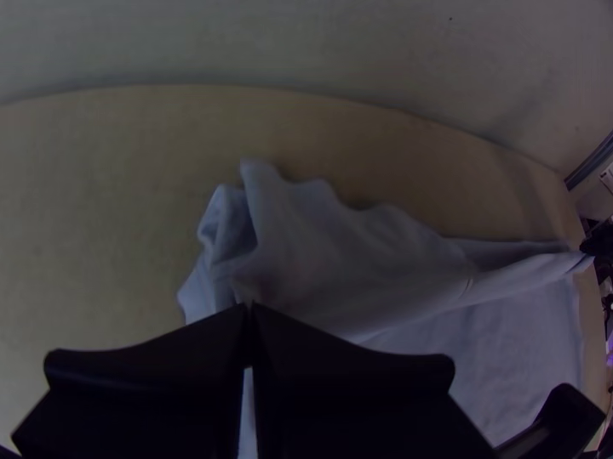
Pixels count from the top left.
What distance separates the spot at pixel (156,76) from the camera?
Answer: About 0.270 m.
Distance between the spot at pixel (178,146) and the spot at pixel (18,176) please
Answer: About 0.163 m.
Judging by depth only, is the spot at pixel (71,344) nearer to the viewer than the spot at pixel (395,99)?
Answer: Yes.
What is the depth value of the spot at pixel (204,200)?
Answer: About 0.218 m.
